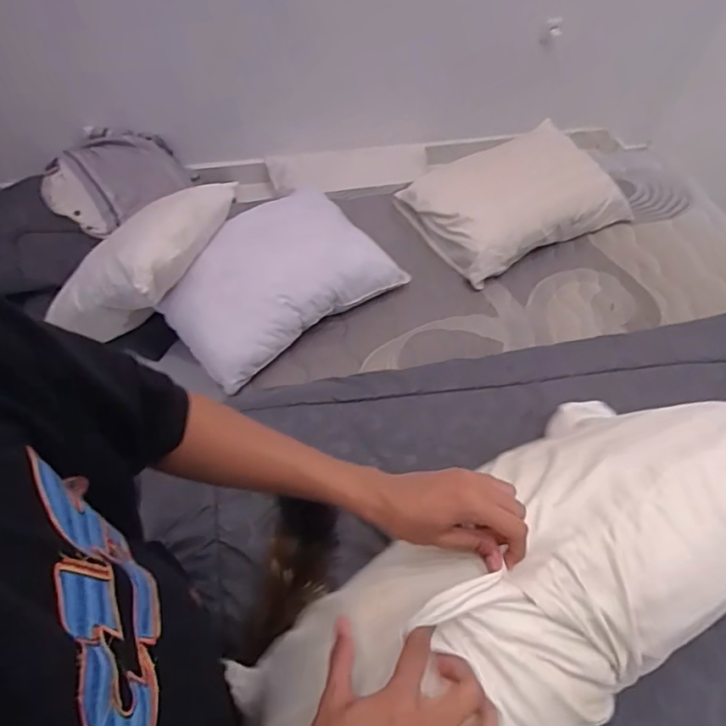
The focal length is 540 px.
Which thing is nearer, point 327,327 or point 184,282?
point 184,282

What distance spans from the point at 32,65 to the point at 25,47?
0.061 m

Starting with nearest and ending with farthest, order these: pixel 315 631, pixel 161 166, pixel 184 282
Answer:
1. pixel 315 631
2. pixel 184 282
3. pixel 161 166

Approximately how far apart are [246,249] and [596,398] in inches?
33.55

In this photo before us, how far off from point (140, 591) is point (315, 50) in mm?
1472

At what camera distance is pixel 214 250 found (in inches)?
49.71

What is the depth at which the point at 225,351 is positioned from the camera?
49.51 inches

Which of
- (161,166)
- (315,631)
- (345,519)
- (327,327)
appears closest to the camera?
(315,631)

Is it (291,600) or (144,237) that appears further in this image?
(144,237)

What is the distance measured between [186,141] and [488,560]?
5.439 feet

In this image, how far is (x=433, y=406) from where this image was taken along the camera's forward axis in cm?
93.1

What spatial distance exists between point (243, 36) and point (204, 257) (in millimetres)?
546

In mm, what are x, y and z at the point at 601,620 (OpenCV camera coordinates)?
(185, 200, 415)

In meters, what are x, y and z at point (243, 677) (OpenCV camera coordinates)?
(-0.142, 0.374, 0.637)

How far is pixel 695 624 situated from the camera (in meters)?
0.436

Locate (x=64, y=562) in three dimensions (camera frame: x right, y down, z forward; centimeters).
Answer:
(-14.7, 9.8, 26.3)

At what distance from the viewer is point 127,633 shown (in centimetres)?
30.2

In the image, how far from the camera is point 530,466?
558 mm

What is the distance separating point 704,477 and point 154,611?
442 mm

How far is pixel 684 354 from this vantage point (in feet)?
3.422

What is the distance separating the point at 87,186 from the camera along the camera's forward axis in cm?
146.7

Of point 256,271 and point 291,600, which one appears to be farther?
point 256,271

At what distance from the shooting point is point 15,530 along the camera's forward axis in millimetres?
243
